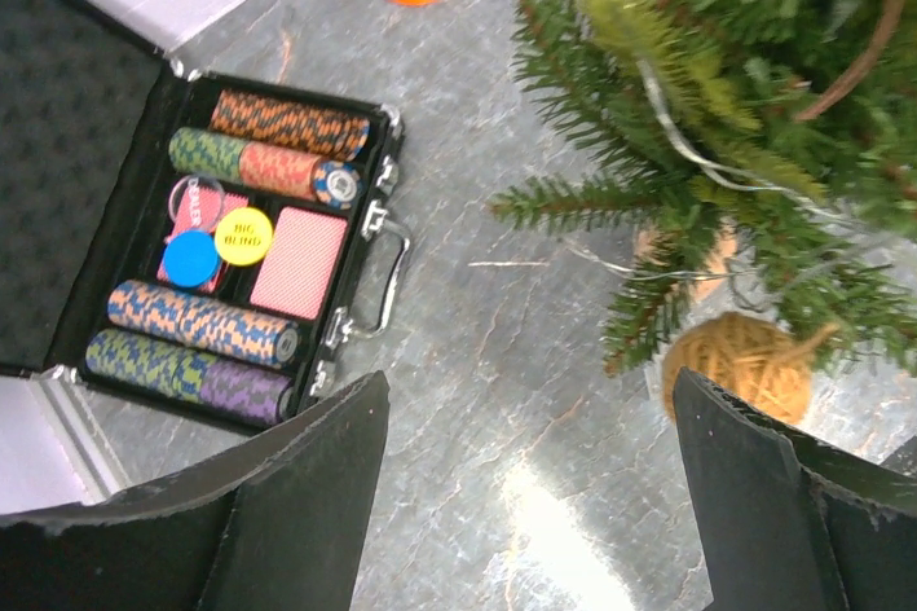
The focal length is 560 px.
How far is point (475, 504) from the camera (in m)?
0.452
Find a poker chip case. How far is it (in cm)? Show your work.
Pixel: (124, 130)
Edge pixels: (137, 402), (209, 72)
Apparent span = √((209 - 137)² + (402 - 72)²) = 338 px
Physical span ≈ 29.7 cm
Distance from the camera = focal length × physical span / apparent span = 560 × 29.7 / 338 = 49.2 cm
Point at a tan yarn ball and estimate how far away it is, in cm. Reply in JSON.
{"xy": [733, 348], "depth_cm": 19.9}
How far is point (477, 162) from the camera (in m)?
0.507
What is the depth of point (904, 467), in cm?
43.5
